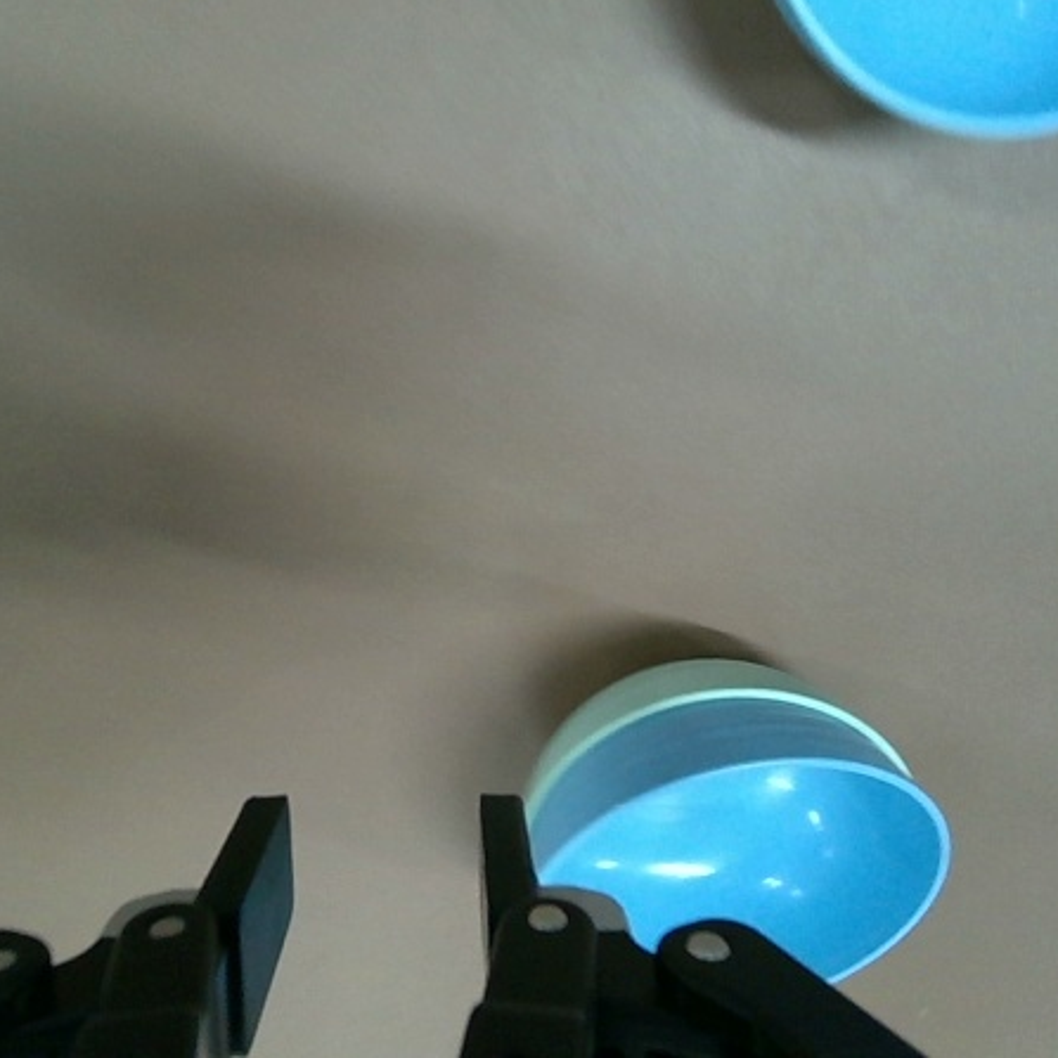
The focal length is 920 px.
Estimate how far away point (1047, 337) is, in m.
0.289
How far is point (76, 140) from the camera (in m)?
0.266
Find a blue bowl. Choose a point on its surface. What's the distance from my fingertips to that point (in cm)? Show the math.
Where the fingertips would meet: at (385, 847), depth ≈ 16.4 cm
Blue bowl: at (685, 779), depth ≈ 24.1 cm
Forward = object depth - fingertip depth = 24.1 - 16.4 = 7.7 cm
Right of the fingertips ≈ 7.4 cm
Down from the fingertips ≈ 1.2 cm
Total distance = √(forward² + right² + down²) = √(7.7² + 7.4² + 1.2²) = 10.7 cm
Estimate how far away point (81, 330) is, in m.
0.287
